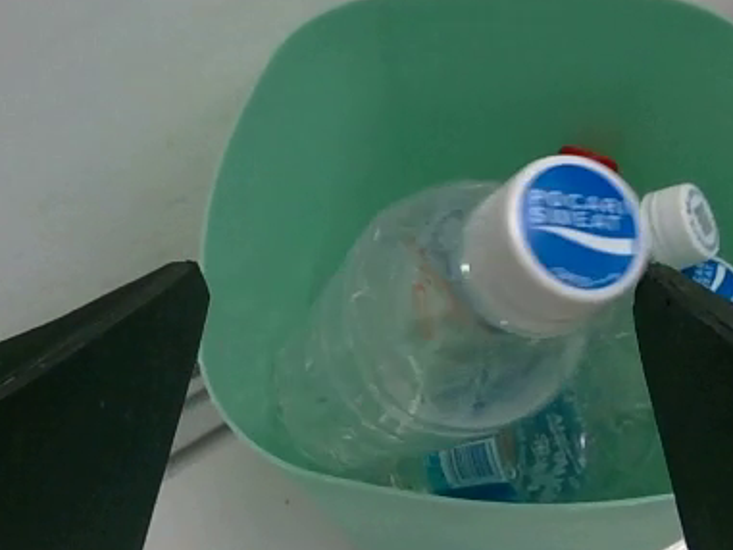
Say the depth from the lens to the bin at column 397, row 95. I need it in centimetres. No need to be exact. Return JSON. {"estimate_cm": 36}
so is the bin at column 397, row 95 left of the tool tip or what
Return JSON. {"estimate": true}
